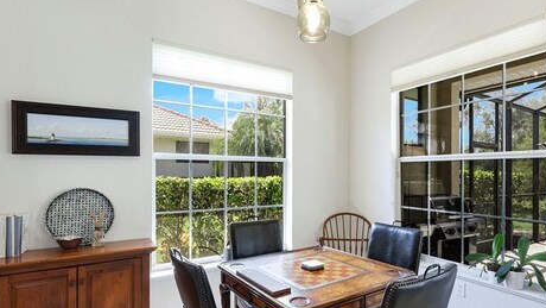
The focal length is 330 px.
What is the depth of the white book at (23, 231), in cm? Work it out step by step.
Opposite edges: (22, 213), (23, 253)
Actual span ≈ 26.8 cm
Span in the image = √((23 - 22)² + (253 - 213)²) = 40 px
Depth = focal length · actual span / span in the image = 330 · 26.8 / 40 = 221.1 cm
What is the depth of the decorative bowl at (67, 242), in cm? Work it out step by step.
Opposite edges: (56, 241), (82, 238)
Actual span ≈ 18.1 cm
Span in the image = √((82 - 56)² + (241 - 238)²) = 26 px
Depth = focal length · actual span / span in the image = 330 · 18.1 / 26 = 229.7 cm
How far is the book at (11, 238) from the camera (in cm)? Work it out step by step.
Opposite edges: (10, 214), (11, 257)
Actual span ≈ 26.6 cm
Span in the image = √((11 - 10)² + (257 - 214)²) = 43 px
Depth = focal length · actual span / span in the image = 330 · 26.6 / 43 = 204.1 cm
